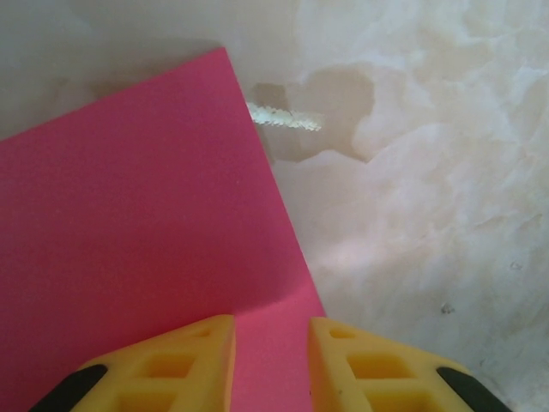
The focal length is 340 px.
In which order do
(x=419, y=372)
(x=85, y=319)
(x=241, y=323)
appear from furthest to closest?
(x=241, y=323), (x=85, y=319), (x=419, y=372)

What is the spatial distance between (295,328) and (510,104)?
4.81 inches

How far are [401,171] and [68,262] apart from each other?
105mm

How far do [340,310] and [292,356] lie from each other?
0.03 metres

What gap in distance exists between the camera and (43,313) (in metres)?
0.08

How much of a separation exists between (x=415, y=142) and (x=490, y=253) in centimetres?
9.2

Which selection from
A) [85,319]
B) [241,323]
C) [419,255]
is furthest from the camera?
[419,255]

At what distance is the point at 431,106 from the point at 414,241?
0.05 m

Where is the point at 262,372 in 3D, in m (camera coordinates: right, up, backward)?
(-0.002, -0.059, -0.120)

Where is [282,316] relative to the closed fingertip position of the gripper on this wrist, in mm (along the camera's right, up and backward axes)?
(4, -2, -22)

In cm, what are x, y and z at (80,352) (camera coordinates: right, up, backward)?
(-5.0, -3.8, -8.8)

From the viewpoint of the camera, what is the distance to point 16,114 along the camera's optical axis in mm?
65

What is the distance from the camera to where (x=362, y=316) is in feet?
0.45

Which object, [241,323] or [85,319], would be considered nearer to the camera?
[85,319]

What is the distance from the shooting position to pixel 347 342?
73 millimetres

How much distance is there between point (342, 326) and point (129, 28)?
81 millimetres

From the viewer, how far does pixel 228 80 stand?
0.08m

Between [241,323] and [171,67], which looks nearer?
[171,67]

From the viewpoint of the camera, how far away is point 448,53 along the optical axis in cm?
10.9

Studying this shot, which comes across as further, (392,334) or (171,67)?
(392,334)

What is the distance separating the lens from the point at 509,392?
0.850 ft

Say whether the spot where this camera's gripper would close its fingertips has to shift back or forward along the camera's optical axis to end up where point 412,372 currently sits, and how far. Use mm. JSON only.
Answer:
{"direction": "back", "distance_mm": 32}

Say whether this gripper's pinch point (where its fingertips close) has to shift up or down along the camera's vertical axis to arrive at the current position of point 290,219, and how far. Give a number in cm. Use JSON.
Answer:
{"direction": "up", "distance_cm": 3.1}

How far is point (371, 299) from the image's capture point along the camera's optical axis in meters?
0.14

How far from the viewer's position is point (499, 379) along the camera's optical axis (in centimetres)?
24.0

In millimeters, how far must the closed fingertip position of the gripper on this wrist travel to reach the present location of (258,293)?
16

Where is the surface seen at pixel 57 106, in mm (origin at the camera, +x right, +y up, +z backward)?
(-43, 20, -67)
